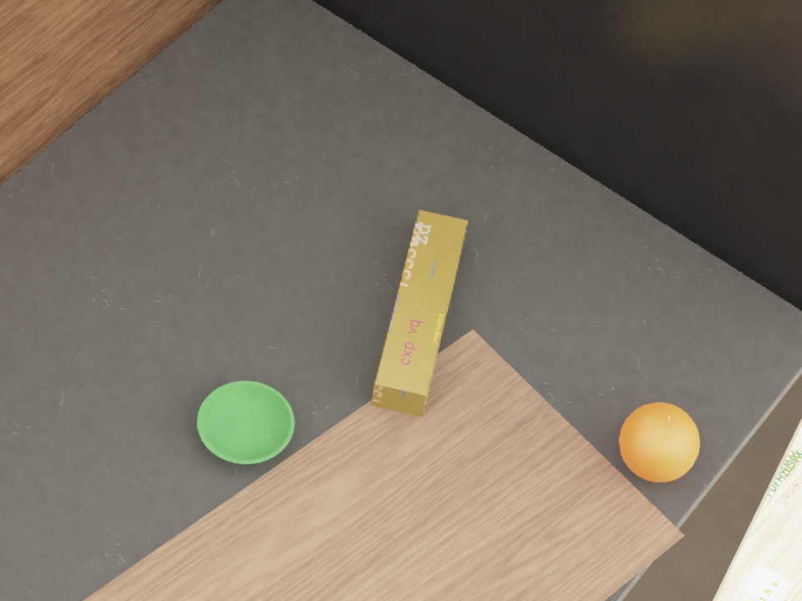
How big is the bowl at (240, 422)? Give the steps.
Real size ≈ 8.0 cm
Opposite edges: (197, 422), (293, 422)
Apparent size = 293 - 197 = 96 px
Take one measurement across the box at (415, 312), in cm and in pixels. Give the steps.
Real size ≈ 4.5 cm
Opposite edges: (394, 307), (444, 319)
Apparent size = √((444 - 394)² + (319 - 307)²) = 51 px
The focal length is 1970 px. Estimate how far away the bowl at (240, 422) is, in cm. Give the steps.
Depth = focal length × real size / apparent size = 1970 × 8.0 / 96 = 164.2 cm
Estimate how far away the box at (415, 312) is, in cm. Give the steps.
Depth = focal length × real size / apparent size = 1970 × 4.5 / 51 = 173.8 cm
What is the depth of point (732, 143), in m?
1.71
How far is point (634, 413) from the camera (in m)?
1.65
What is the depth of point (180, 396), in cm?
167.4
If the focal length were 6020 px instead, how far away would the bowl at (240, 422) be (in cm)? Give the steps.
Depth = focal length × real size / apparent size = 6020 × 8.0 / 96 = 501.7 cm
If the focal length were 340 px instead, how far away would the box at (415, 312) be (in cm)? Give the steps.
Depth = focal length × real size / apparent size = 340 × 4.5 / 51 = 30.0 cm
